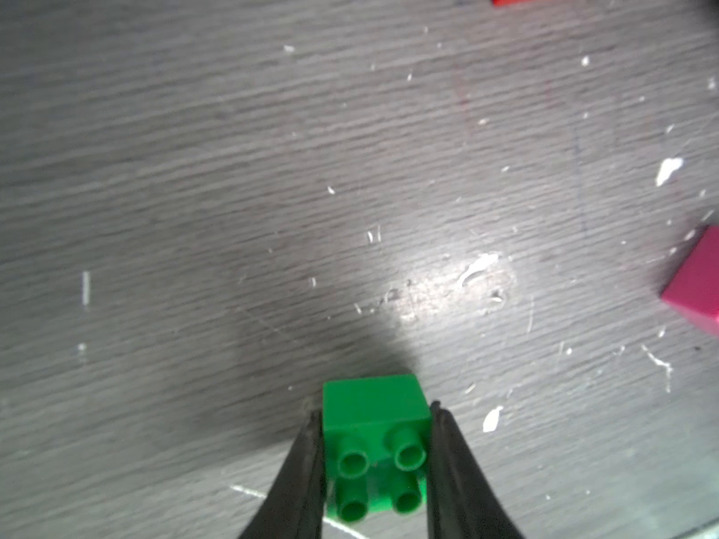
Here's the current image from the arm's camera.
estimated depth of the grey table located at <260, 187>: 0.08 m
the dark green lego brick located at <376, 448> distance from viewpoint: 0.08 m
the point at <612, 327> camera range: 0.11 m
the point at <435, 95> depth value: 0.08 m
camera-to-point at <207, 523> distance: 0.11 m
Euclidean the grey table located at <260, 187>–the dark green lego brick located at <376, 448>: 0.07 m
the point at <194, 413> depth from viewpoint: 0.09 m
